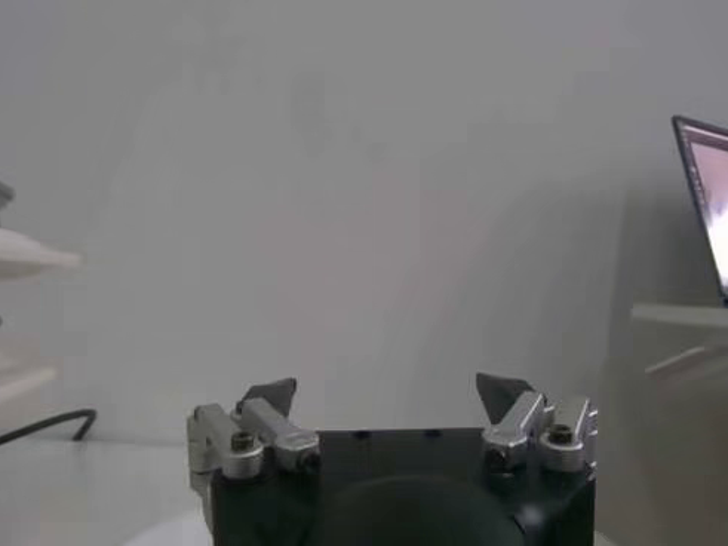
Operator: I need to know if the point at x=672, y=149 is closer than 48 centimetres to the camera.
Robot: No
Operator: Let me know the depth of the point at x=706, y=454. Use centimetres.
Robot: 69.9 centimetres or so.
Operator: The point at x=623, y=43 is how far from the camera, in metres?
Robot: 0.702 metres.
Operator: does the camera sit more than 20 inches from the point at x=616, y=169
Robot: Yes
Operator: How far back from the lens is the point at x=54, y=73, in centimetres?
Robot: That's 51.8 centimetres.
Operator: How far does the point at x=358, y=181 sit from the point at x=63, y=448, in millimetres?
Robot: approx 422 millimetres
